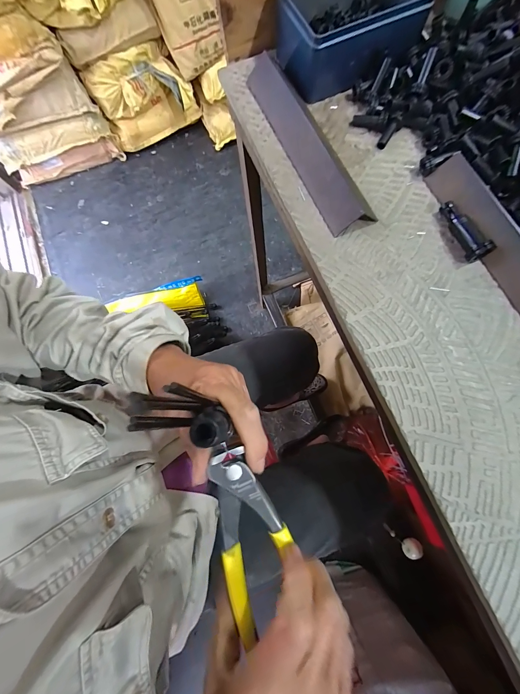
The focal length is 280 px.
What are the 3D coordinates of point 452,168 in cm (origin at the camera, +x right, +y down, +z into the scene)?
(20.1, -18.6, 29.3)

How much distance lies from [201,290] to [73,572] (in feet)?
3.59

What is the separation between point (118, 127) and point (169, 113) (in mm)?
245

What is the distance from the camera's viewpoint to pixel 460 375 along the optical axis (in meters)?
0.26

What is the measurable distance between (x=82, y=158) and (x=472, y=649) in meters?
2.25

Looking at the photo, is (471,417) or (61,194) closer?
(471,417)

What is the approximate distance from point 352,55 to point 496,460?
449 mm

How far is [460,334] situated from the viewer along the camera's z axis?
268 mm

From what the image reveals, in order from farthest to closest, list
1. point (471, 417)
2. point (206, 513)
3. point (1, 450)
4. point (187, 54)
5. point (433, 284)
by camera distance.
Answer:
point (187, 54) > point (206, 513) > point (433, 284) > point (471, 417) > point (1, 450)

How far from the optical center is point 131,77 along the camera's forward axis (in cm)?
114.5

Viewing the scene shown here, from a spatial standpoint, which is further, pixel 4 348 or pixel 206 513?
pixel 206 513

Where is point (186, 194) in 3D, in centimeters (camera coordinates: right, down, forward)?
(-34.8, -71.7, 132.5)

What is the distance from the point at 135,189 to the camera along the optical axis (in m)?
1.37

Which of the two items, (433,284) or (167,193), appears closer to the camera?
(433,284)

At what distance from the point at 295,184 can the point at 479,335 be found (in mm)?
244

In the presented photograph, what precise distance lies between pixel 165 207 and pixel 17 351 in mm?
1285

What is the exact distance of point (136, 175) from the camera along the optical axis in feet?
4.58

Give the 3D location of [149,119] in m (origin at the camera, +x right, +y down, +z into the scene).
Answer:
(-0.517, -1.063, 1.315)

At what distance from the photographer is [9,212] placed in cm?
141.1

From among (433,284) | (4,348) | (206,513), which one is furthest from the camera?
(206,513)

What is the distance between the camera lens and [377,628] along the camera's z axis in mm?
699

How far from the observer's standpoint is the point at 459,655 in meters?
0.71

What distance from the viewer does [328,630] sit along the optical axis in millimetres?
159
